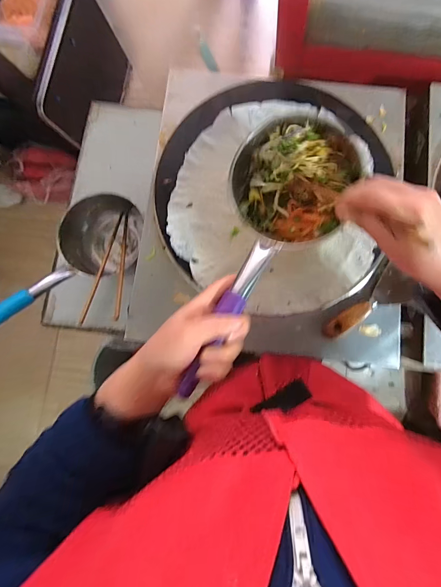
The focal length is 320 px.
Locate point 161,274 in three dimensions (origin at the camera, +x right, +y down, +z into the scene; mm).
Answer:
(-92, -37, 536)

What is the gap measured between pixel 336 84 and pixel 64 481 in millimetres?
660

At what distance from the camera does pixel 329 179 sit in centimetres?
35.9

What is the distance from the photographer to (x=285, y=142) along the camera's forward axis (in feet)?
1.188

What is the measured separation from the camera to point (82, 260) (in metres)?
0.649

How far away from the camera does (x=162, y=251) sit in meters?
0.536

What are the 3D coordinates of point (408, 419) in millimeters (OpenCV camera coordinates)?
(731, 475, 1209)

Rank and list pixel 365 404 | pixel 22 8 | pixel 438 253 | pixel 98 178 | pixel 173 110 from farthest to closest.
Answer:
pixel 22 8 > pixel 98 178 > pixel 173 110 > pixel 365 404 > pixel 438 253

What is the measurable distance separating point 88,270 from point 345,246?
1.608 ft

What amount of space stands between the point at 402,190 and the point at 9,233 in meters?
1.787

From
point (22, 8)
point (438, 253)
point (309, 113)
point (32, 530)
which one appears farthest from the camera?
point (22, 8)

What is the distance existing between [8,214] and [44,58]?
0.828m

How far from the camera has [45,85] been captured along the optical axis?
96.8 centimetres

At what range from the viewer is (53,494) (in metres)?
0.306

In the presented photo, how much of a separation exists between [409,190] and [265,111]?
35.3 centimetres

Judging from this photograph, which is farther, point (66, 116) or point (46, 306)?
point (66, 116)

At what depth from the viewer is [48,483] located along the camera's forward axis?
31.3 cm

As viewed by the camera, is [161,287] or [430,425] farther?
[430,425]

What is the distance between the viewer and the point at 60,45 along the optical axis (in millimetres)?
962

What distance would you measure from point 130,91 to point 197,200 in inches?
44.23

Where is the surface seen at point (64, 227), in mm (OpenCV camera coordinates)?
(-278, -127, 605)

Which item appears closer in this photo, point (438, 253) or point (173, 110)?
point (438, 253)

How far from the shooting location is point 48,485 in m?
0.312
